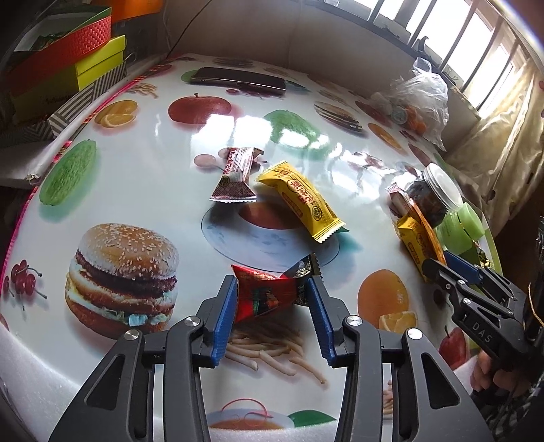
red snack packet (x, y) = column 265, row 296
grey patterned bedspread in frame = no
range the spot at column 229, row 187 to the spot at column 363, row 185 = 0.16 m
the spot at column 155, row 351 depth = 0.06 m
